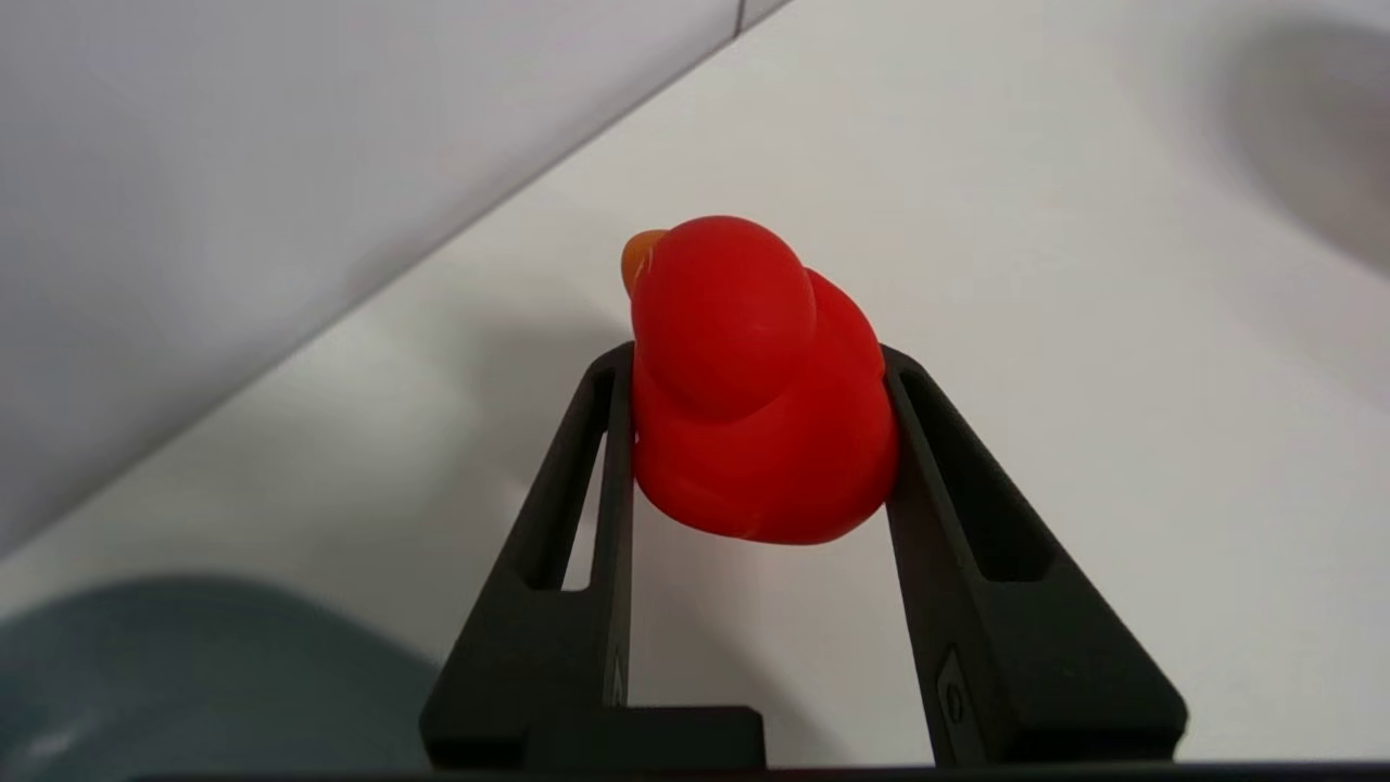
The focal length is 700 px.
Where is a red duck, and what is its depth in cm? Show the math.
Location: (760, 413)
Edge pixels: (755, 224), (769, 543)
Size in the image = √((769 − 755)² + (543 − 224)²) = 319 px
Actual size ≈ 4.5 cm
Depth = focal length × actual size / size in the image = 700 × 4.5 / 319 = 9.9 cm
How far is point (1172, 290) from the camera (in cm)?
20.1
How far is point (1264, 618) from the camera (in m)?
0.15
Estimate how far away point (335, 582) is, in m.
0.14
